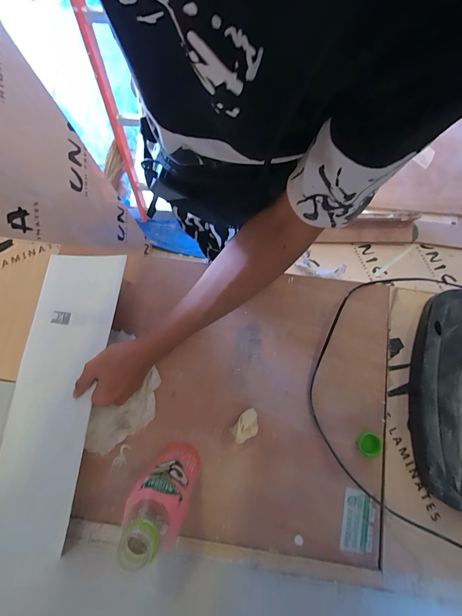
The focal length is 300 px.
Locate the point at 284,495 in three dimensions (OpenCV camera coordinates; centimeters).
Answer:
(7.7, 27.0, 42.6)

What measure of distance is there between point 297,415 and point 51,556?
1.192 feet

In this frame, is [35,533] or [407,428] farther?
[407,428]

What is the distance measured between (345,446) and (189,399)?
0.239m

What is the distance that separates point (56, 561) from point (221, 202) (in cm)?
53.0

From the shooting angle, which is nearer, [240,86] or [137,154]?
[240,86]

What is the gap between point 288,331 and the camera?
1.527 feet

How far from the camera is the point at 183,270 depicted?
508 millimetres

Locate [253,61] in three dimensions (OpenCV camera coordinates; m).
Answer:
(0.016, -0.172, 0.206)

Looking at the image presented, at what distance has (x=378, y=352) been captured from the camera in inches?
18.11

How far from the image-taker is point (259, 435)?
436 mm

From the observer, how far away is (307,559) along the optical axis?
41.0cm

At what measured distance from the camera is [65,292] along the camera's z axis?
0.477 m

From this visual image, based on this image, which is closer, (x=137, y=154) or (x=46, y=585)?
(x=46, y=585)

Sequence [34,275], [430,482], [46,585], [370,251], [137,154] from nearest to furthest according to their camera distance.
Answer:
[46,585] → [430,482] → [34,275] → [370,251] → [137,154]

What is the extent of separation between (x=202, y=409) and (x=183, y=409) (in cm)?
2.9

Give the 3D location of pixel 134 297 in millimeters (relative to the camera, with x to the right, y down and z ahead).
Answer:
(-161, -18, 491)

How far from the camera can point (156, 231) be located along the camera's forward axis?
1.450m

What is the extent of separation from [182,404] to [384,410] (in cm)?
30.5

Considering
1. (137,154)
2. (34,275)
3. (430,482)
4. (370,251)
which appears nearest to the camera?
(430,482)

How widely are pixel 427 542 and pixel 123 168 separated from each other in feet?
4.632

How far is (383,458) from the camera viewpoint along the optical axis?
16.97 inches

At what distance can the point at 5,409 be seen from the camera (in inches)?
17.41
